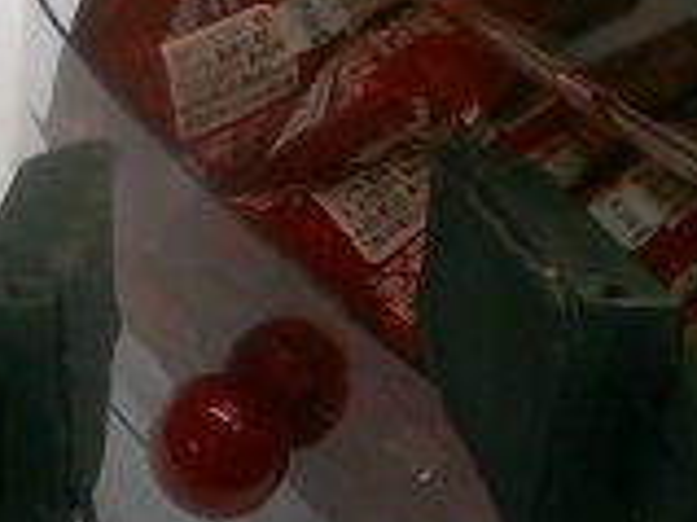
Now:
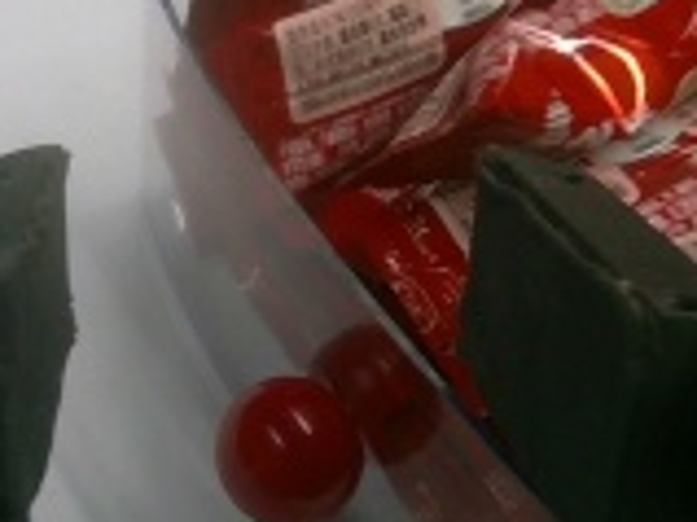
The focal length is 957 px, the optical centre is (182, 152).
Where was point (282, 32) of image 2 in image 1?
moved
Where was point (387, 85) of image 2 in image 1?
moved
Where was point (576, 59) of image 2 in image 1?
moved
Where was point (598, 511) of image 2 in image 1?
on the gripper
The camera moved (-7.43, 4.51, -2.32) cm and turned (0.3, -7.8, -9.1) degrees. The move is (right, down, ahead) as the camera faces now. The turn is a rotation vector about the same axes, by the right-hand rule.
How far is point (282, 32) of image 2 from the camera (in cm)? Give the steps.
Same point in image 1: it moved, so can't triangulate
Depth by eye ≈ 12.7 cm
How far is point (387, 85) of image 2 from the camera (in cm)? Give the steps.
Same point in image 1: it moved, so can't triangulate
Depth by eye ≈ 13.2 cm
